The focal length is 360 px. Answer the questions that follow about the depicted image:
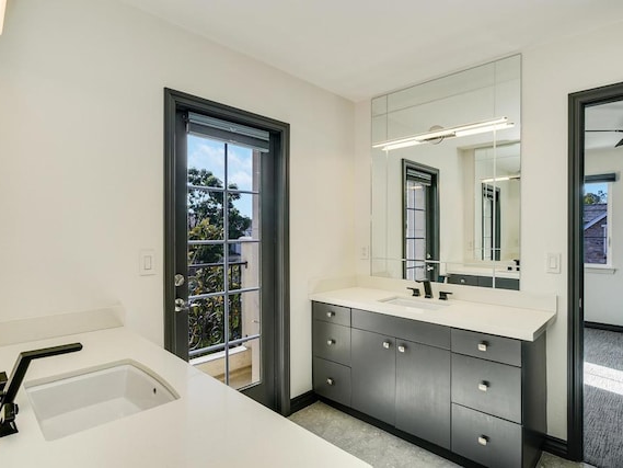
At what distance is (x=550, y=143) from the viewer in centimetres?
214

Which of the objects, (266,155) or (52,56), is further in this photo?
(266,155)

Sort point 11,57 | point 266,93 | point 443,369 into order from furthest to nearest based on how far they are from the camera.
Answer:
point 266,93 > point 443,369 > point 11,57

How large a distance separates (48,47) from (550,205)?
277 centimetres

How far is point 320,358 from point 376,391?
53 cm

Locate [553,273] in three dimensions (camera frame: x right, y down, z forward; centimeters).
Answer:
(148, 24, 212)

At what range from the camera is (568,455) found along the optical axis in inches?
80.4

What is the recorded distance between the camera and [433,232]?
273 centimetres

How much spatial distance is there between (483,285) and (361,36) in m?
1.81

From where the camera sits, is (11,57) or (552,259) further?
(552,259)

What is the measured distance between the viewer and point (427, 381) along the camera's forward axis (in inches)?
83.6

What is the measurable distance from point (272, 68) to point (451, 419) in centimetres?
253

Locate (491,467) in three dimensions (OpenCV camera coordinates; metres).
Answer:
(0.96, 1.25, 1.87)

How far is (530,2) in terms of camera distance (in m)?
1.77

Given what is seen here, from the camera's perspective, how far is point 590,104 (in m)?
2.03

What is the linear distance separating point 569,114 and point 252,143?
198 cm

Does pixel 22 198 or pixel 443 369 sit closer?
pixel 22 198

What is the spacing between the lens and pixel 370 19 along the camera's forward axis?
76.9 inches

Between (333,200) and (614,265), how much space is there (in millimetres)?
4332

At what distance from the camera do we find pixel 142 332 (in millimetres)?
1923

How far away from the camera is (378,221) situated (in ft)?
10.1

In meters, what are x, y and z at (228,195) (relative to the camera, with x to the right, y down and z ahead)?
(-0.55, -0.26, 2.41)

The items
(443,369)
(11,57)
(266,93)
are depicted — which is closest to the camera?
(11,57)
